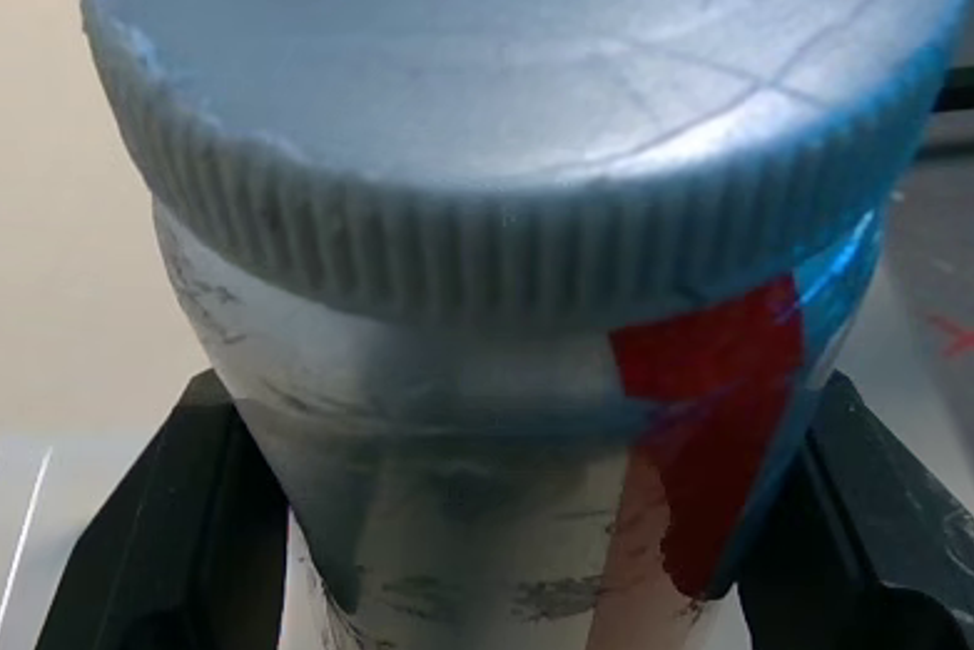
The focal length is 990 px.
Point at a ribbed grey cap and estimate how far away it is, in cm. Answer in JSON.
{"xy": [467, 41], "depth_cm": 5.7}
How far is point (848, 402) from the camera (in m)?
0.095
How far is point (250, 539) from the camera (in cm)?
9.5
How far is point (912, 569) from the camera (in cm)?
8.0
